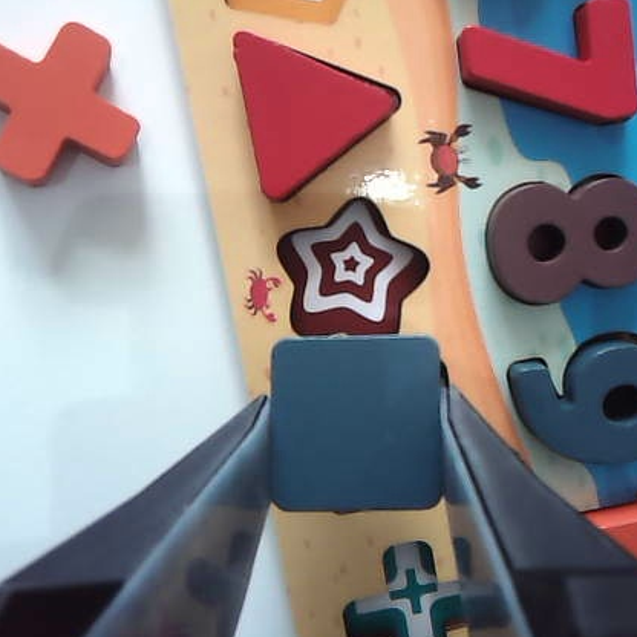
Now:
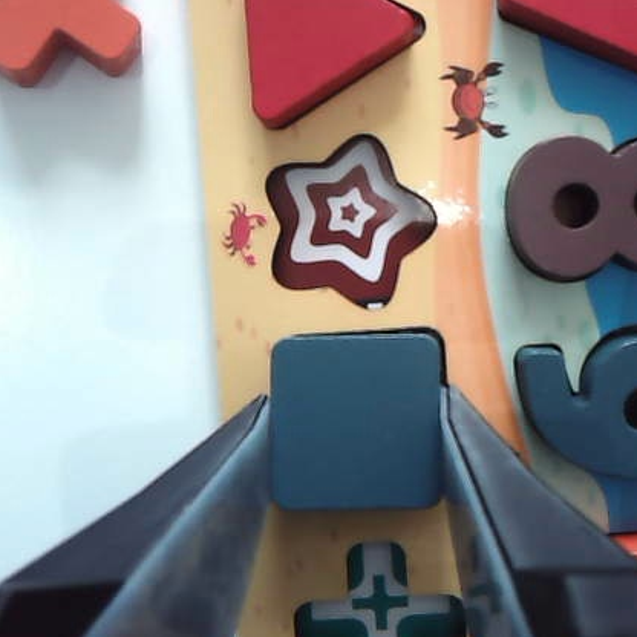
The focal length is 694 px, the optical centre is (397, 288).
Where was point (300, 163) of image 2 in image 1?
[305, 228]
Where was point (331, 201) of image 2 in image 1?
[334, 256]
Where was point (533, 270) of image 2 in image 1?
[515, 298]
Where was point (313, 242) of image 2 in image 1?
[322, 293]
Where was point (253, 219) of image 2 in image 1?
[269, 282]
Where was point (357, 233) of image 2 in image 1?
[360, 281]
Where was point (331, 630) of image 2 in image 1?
[374, 620]
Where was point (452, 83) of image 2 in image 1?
[429, 146]
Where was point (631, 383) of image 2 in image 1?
[607, 385]
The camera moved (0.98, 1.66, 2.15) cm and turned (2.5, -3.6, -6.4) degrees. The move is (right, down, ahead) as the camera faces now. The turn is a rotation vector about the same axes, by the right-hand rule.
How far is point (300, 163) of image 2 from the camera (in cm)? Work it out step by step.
Match in image 1: (305, 228)
Lens distortion: small
With the camera's turn undone = (305, 228) rotated by (-2.5, 3.6, 6.4) degrees = (355, 251)
Parallax in y = 251 - 163 = 88 px
Pixels from centre = 251 - 288 = -37 px
Depth = (focal length * move down - pixels from centre * move ahead) / parallax = (694 * 1.66 - (-37) * 2.15) / 88 = (1152.04 - (-79.55)) / 88 = 1231.59 / 88 = 14.0 cm
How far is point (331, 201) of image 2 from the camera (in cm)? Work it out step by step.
Match in image 1: (334, 256)
Lens distortion: small
With the camera's turn undone = (334, 256) rotated by (-2.5, 3.6, 6.4) degrees = (380, 282)
Parallax in y = 282 - 201 = 81 px
Pixels from centre = 282 - 288 = -6 px
Depth = (focal length * move down - pixels from centre * move ahead) / parallax = (694 * 1.66 - (-6) * 2.15) / 81 = (1152.04 - (-12.9)) / 81 = 1164.94 / 81 = 14.4 cm
